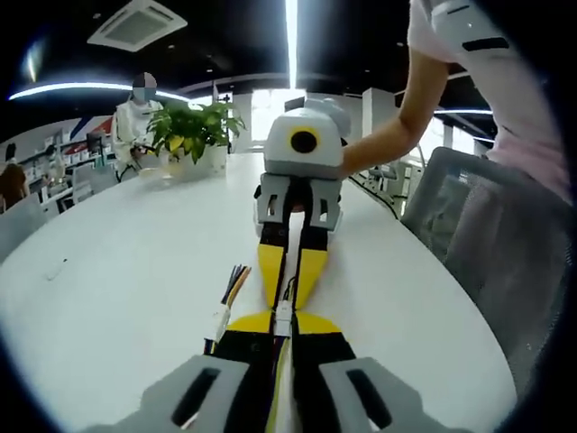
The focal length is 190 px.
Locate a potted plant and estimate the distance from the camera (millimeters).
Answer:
[194,131], 526 millimeters

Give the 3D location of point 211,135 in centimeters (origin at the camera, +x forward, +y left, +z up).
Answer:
(57.8, 26.5, 30.4)

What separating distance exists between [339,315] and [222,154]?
2.109 feet

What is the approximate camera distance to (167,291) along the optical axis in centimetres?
15.3

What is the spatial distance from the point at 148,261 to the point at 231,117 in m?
0.606

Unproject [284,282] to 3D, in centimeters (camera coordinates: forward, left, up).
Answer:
(17.8, 0.3, -5.8)

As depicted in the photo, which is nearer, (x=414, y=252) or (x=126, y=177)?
(x=414, y=252)

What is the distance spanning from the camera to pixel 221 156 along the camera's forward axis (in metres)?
0.624

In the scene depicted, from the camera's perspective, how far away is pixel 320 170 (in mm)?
181

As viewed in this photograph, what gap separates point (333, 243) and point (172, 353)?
0.728 feet

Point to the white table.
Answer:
(117, 271)

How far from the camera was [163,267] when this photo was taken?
0.613 ft

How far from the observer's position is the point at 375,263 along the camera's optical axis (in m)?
0.205

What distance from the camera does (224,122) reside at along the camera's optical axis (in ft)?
1.931

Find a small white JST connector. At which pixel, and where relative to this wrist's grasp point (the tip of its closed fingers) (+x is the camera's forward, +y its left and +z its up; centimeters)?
[283,317], offset (-1.1, 0.0, -1.1)

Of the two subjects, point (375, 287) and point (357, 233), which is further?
point (357, 233)

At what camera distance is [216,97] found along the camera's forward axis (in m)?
1.678

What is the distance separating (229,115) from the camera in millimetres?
609

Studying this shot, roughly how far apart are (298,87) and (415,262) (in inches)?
222.27

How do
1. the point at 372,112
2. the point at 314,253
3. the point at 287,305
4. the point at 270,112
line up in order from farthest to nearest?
the point at 270,112
the point at 372,112
the point at 314,253
the point at 287,305
